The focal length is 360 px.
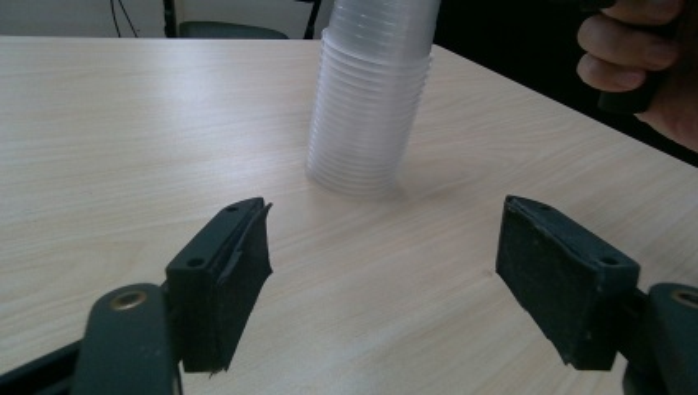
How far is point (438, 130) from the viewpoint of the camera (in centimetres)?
36.8

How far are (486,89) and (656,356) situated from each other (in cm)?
51.0

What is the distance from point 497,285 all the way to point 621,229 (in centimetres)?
15.0

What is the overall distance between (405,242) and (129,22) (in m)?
1.424

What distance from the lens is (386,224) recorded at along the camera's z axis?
235mm

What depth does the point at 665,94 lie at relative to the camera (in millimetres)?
195

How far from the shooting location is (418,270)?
20.8 cm

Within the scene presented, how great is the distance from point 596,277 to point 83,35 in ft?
5.301

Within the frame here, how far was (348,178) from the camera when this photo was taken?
0.787 feet

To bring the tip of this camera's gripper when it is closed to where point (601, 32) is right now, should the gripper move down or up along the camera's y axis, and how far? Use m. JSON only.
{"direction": "up", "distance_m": 0.094}

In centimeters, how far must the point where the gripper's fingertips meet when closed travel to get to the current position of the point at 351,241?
10.7

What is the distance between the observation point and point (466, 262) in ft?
0.723

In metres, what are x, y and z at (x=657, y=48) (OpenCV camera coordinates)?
(0.157, -0.075, 0.180)

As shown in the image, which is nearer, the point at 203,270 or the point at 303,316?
the point at 203,270

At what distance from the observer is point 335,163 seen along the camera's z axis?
0.237m

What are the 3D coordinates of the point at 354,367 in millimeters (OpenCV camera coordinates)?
(3, 75, 156)

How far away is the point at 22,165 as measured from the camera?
0.715 feet

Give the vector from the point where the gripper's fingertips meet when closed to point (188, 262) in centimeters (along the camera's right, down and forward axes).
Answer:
(-4.1, 0.6, -4.5)

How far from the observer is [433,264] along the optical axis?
21.4 centimetres

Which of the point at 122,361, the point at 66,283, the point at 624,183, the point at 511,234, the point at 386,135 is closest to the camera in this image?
the point at 122,361

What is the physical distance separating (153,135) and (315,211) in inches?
5.58

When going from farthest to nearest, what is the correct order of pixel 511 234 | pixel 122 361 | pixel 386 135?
pixel 386 135, pixel 511 234, pixel 122 361

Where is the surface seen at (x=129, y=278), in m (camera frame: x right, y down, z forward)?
(-0.105, 0.039, 0.170)

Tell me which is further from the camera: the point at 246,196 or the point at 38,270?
the point at 246,196

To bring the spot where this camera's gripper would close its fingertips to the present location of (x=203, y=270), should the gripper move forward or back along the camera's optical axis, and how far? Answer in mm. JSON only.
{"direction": "back", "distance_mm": 47}

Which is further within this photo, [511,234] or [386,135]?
[386,135]
